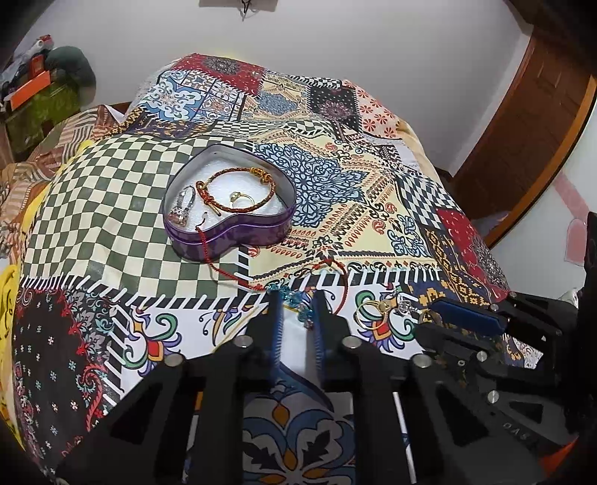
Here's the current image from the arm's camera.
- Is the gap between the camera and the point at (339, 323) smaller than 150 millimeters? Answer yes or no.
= yes
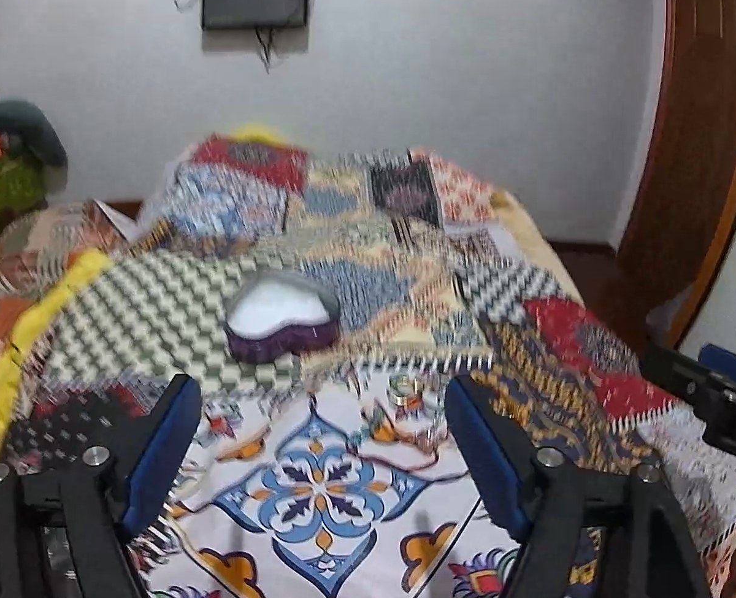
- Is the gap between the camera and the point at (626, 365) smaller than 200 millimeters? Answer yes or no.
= no
